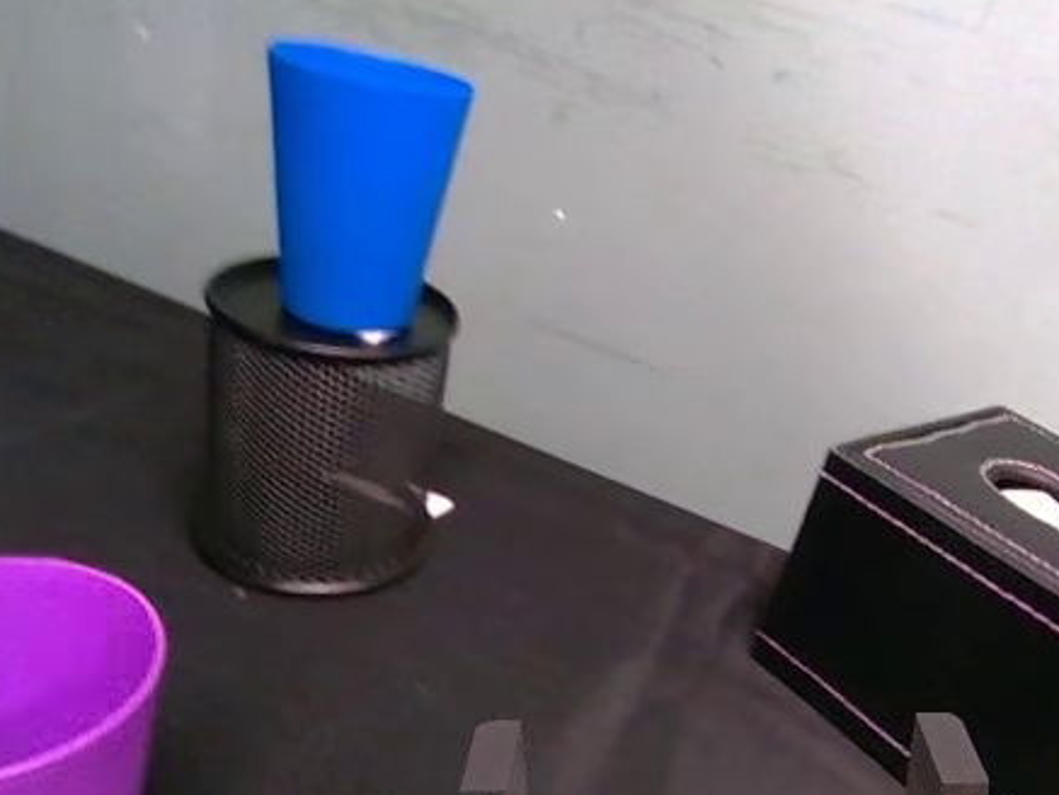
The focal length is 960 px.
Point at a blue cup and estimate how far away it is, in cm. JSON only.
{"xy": [367, 124], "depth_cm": 27.8}
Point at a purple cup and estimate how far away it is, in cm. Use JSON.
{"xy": [15, 665], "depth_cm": 21.1}
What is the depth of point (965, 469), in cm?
34.6
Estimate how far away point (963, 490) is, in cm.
32.8
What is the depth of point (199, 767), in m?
0.265
